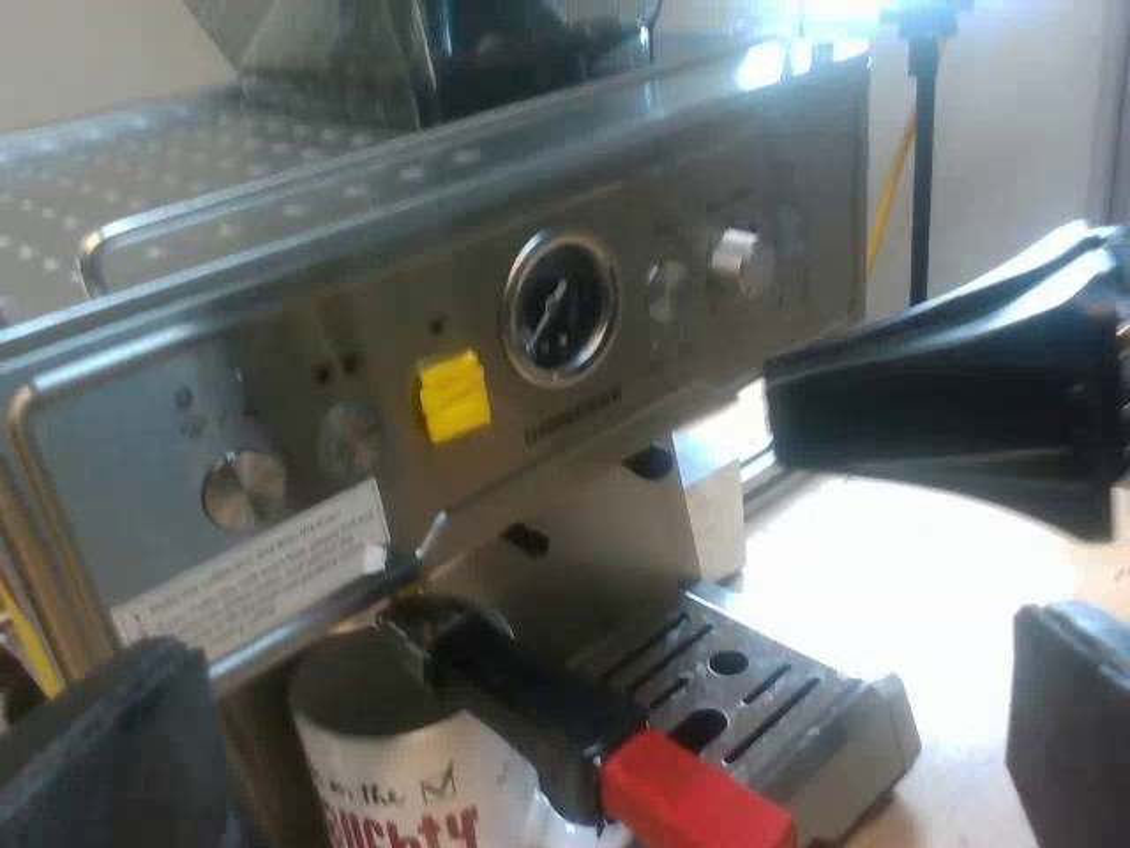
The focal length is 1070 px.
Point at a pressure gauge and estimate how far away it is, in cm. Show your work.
Pixel: (562, 287)
Endpoints: (556, 386), (564, 233)
Apparent size = sqrt((564 - 556)^2 + (386 - 233)^2) = 153 px
Actual size ≈ 4.4 cm
Distance = focal length * actual size / apparent size = 1070 * 4.4 / 153 = 30.8 cm
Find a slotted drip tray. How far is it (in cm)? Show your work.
Pixel: (821, 741)
Endpoints: (658, 609), (886, 790)
Apparent size = sqrt((886 - 658)^2 + (790 - 609)^2) = 291 px
Actual size ≈ 13.3 cm
Distance = focal length * actual size / apparent size = 1070 * 13.3 / 291 = 48.9 cm
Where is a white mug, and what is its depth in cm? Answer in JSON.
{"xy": [410, 772], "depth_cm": 35.1}
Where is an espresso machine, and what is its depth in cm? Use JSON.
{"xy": [336, 361], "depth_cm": 25.5}
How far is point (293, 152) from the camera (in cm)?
33.1
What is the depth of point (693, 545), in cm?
56.6
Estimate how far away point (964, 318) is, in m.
0.23
